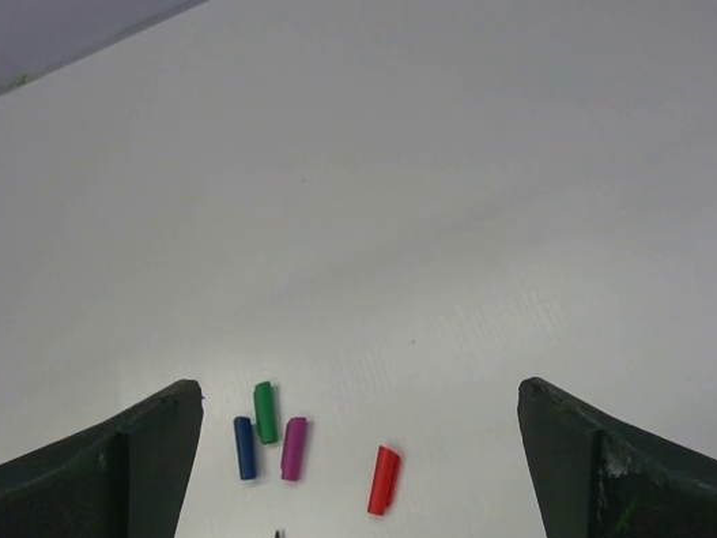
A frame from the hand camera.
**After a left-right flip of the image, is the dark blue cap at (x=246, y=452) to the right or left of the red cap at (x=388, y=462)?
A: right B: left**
A

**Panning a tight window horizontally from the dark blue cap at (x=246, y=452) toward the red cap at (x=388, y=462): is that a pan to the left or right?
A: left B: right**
B

